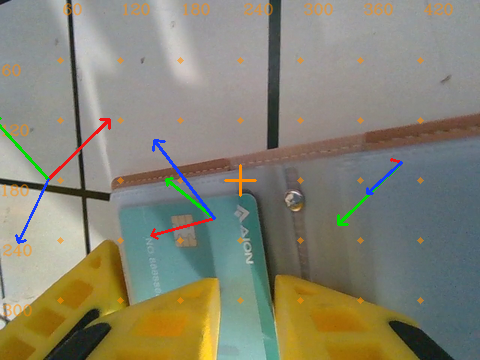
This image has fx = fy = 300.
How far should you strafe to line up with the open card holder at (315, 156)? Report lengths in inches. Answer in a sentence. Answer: Seen from the wrist camera, the open card holder at (315, 156) is offset from the fingertips by 0.8 in right.
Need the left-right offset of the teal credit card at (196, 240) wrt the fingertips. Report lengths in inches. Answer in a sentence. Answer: I need to move sideways to line up with the teal credit card at (196, 240), and the move is 0.7 in left.
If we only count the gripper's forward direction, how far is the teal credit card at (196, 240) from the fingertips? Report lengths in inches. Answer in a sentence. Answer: Only counting the approach direction, the teal credit card at (196, 240) is forward of the fingertip plane by 0.5 in.
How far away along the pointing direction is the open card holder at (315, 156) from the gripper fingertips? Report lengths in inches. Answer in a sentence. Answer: In the gripper's forward direction, the gap from the tips to the open card holder at (315, 156) measures 0.5 in.
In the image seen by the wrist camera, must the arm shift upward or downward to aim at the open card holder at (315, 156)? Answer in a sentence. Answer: To be aimed dead at the open card holder at (315, 156), I should move in my camera view up.
